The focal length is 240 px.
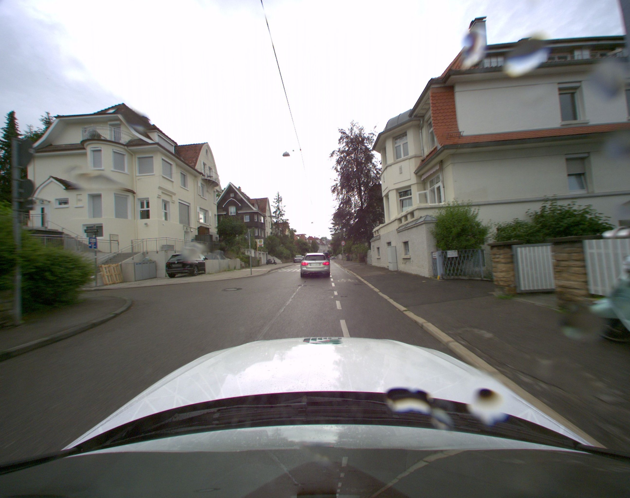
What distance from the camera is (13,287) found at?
15.2 ft

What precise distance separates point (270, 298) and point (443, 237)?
689 cm

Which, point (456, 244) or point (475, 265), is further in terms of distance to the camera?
point (475, 265)

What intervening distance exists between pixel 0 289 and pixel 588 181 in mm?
19566

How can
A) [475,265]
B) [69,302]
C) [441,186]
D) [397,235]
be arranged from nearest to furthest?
[69,302] < [475,265] < [441,186] < [397,235]

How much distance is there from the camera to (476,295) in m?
6.02

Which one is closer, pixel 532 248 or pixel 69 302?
pixel 532 248

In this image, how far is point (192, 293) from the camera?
8.67 metres

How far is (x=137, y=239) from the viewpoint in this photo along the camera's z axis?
57.7 ft

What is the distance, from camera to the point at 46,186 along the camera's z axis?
1818 cm

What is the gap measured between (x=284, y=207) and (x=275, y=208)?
7.17 ft

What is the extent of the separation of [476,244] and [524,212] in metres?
3.44

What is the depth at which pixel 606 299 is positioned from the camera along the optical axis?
2877 mm

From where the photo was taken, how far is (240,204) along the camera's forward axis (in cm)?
5139

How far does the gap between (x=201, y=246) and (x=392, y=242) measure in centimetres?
1817

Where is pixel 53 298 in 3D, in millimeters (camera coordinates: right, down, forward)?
(-7734, 1475, 6855)

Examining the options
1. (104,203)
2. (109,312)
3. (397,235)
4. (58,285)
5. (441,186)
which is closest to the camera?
(109,312)

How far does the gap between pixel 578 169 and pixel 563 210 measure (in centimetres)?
332

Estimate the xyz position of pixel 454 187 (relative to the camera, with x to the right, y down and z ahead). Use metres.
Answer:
(6.09, -2.65, 10.62)

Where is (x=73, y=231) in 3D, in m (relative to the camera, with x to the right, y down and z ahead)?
(-18.74, -1.24, 17.98)

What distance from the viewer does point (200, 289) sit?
9.41m

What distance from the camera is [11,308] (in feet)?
15.5

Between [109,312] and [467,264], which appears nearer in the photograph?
[109,312]
